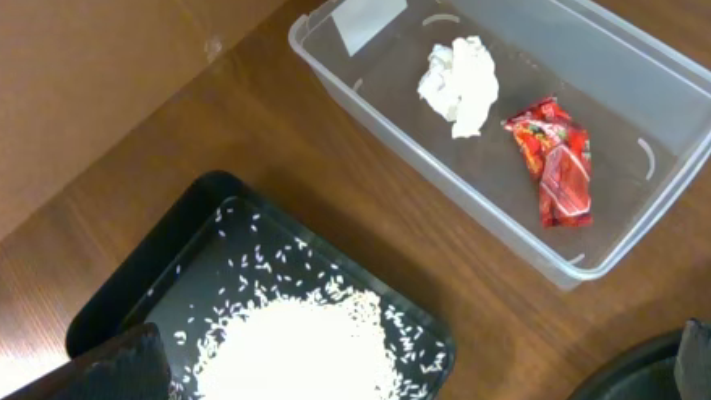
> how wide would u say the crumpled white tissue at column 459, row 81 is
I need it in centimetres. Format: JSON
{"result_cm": 7.6}
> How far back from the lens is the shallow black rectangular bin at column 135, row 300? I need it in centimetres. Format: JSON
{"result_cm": 44.8}
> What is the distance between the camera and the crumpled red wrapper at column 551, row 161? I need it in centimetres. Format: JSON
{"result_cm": 44.0}
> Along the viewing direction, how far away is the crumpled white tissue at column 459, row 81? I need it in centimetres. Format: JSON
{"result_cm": 47.1}
